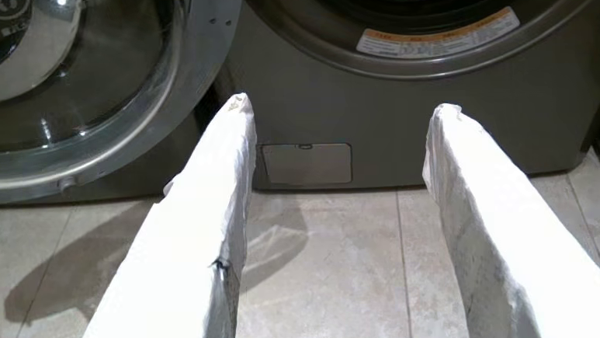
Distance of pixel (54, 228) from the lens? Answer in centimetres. ~100.6 centimetres
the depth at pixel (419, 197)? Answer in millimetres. ~969 millimetres
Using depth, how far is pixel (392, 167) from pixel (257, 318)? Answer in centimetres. ~35.7 centimetres
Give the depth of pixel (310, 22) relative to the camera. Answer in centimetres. ~74.1 centimetres
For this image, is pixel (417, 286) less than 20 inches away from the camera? no
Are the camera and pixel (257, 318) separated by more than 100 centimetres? no
